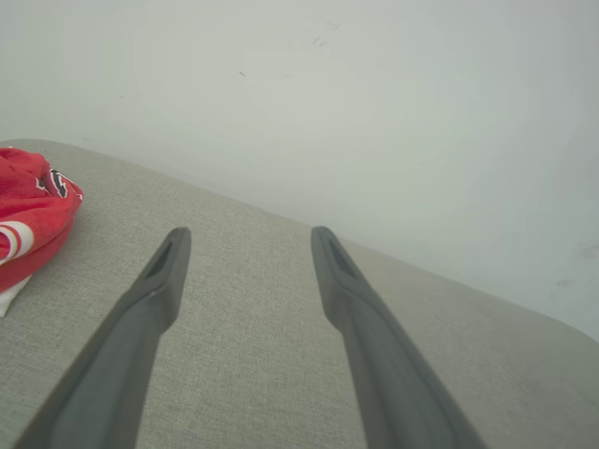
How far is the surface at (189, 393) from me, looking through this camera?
20.7 centimetres.
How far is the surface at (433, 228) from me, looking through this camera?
69.6 centimetres.
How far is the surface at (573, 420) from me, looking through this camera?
35.9 centimetres.
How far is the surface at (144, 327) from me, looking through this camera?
7.0 centimetres.
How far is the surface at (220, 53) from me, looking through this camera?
51.9 centimetres.
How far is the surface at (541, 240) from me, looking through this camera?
71.5 centimetres.
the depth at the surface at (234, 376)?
23.0 centimetres.
